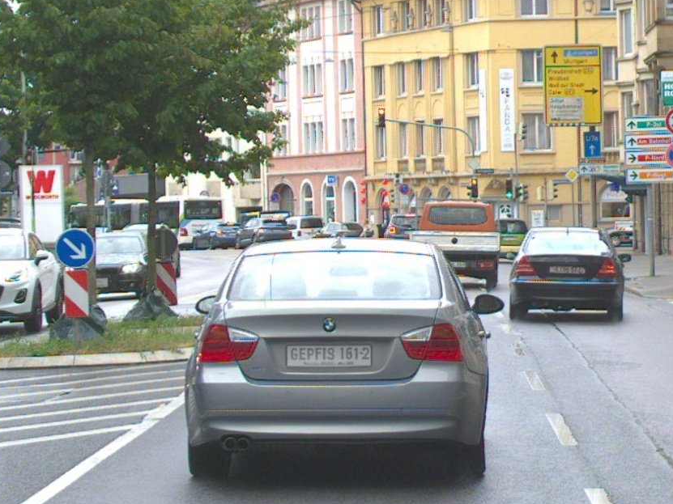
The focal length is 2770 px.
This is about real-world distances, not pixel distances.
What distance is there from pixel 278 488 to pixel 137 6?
15377 mm

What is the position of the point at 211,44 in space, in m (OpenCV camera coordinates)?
(-1.43, -2.36, 31.77)

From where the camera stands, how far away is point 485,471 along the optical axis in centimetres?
1568

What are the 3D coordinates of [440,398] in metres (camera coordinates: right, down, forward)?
(0.56, 0.79, 15.01)

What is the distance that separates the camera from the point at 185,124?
36567 mm

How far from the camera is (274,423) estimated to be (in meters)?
15.0

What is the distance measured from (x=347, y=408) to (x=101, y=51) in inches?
632

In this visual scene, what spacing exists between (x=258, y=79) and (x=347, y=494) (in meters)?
21.1

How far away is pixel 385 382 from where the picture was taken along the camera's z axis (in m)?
15.0

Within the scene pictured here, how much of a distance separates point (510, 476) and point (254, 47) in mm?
20723

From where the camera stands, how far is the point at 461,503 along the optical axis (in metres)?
15.0

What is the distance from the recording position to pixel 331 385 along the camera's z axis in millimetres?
15068

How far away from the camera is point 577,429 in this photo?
1991cm

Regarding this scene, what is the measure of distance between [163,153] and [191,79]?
16.6 feet

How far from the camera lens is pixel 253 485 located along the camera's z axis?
15930 mm

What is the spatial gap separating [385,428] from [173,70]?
16920 mm

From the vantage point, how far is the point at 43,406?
23.9 m

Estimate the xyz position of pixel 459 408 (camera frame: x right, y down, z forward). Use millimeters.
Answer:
(667, 845, 15016)
